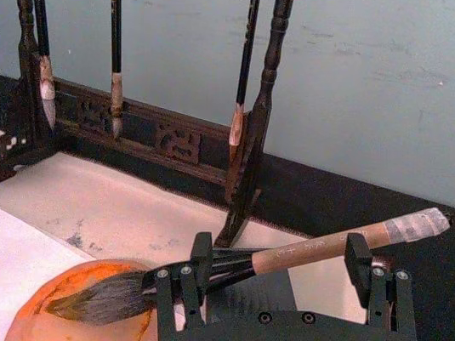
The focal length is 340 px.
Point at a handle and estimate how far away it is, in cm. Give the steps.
Location: (423, 224)
Edge pixels: (253, 267), (446, 218)
Size in the image = sqrt((446 - 253)^2 + (267 - 218)^2) = 199 px
Physical size ≈ 11.4 cm
Distance from the camera = focal length * physical size / size in the image = 340 * 11.4 / 199 = 19.5 cm
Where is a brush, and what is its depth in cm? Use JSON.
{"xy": [117, 298], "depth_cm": 20.9}
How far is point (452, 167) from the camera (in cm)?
42.9
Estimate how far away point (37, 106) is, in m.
0.349
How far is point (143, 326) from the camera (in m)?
0.215
